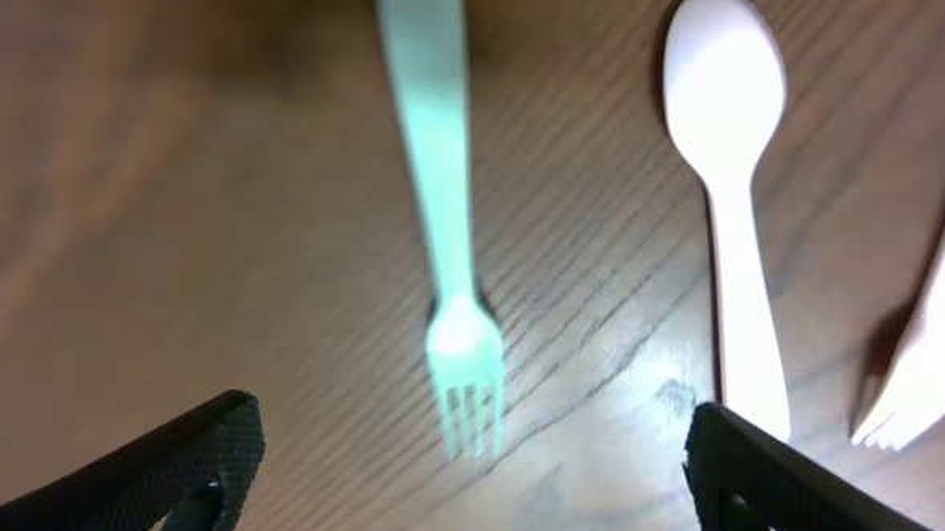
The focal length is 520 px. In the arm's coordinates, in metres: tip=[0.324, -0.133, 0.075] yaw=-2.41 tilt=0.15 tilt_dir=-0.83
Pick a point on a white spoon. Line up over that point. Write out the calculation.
White spoon: at (722, 58)
Spot straight below the gripper: (471, 282)
Error right in the picture ≈ 0.071 m
Error up in the picture ≈ 0.072 m
Picture right, in the arm's axes = (cos(yaw), sin(yaw)) = (cos(-2.41), sin(-2.41)) = (-0.744, -0.668)
Picture up, in the arm's axes = (-sin(yaw), cos(yaw)) = (0.668, -0.744)
Move = error right * picture right + error up * picture up = 0.071 * (-0.744, -0.668) + 0.072 * (0.668, -0.744) = (-0.005, -0.101) m
Target = tip + move = (0.324, -0.133) + (-0.005, -0.101) = (0.319, -0.234) m
Distance to move = sqrt((-0.005)^2 + (-0.101)^2) = 0.101 m
Lined up already (within 0.02 m)? 0.101 >= 0.02, so no
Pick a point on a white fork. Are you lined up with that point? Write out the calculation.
White fork: at (929, 377)
Spot straight below the gripper: (471, 282)
Error right in the picture ≈ 0.157 m
Error up in the picture ≈ -0.031 m
Picture right, in the arm's axes = (cos(yaw), sin(yaw)) = (cos(-2.41), sin(-2.41)) = (-0.744, -0.668)
Picture up, in the arm's axes = (-sin(yaw), cos(yaw)) = (0.668, -0.744)
Move = error right * picture right + error up * picture up = 0.157 * (-0.744, -0.668) + (-0.031) * (0.668, -0.744) = (-0.138, -0.082) m
Target = tip + move = (0.324, -0.133) + (-0.138, -0.082) = (0.186, -0.215) m
Distance to move = sqrt((-0.138)^2 + (-0.082)^2) = 0.161 m
Lined up (within 0.02 m)? 0.161 >= 0.02, so no
